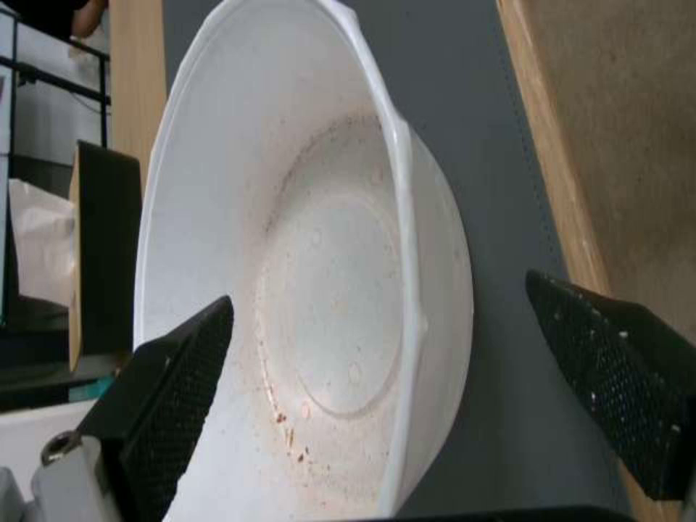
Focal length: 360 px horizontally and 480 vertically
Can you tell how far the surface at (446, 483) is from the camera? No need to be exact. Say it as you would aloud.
Two hundred fifteen millimetres.
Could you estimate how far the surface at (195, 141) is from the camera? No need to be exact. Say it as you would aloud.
Two hundred fifty-five millimetres.
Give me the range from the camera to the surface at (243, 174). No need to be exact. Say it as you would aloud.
Two hundred seventy-five millimetres.
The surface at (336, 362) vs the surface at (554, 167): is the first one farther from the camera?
Yes.
